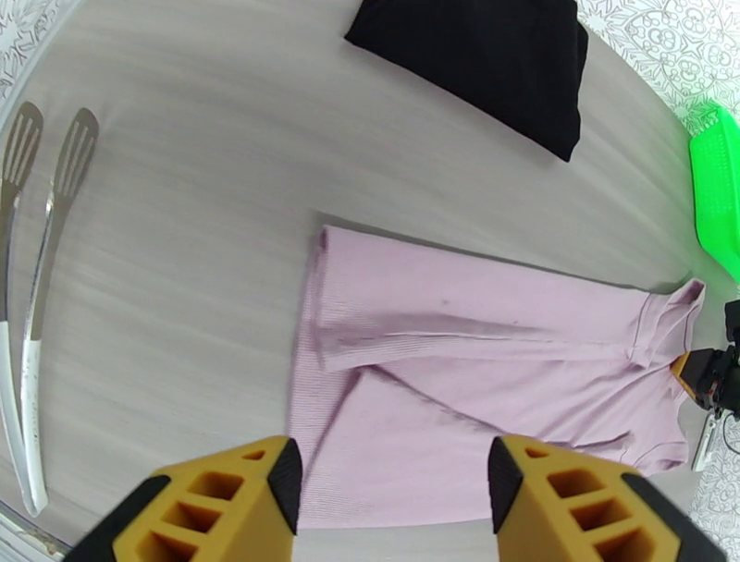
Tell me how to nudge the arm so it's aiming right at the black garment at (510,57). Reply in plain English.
10.9 centimetres right and 11.7 centimetres up, roughly.

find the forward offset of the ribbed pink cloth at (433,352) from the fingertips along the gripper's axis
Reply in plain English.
Around 15.5 centimetres forward.

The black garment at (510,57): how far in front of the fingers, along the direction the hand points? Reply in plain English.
Looks like 28.3 centimetres.

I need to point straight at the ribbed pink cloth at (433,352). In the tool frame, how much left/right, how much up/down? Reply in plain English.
Shift 3.3 centimetres right and 9.1 centimetres down.

